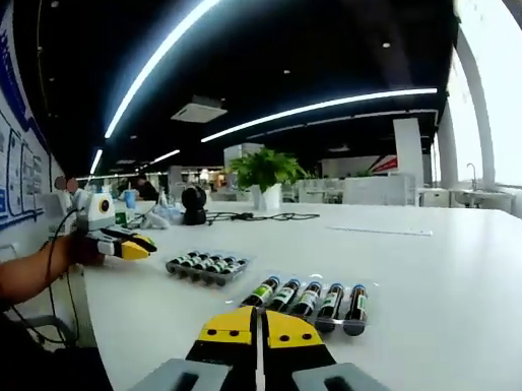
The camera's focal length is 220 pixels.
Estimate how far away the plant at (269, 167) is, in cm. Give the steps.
Actual span ≈ 30.5 cm
Edge pixels: (238, 180), (295, 158)
Apparent span = √((295 − 238)² + (180 − 158)²) = 61 px
Distance from the camera = focal length × actual span ÷ apparent span = 220 × 30.5 ÷ 61 = 110.0 cm
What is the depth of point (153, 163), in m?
6.211
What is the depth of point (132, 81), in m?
2.666
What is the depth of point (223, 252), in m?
0.410
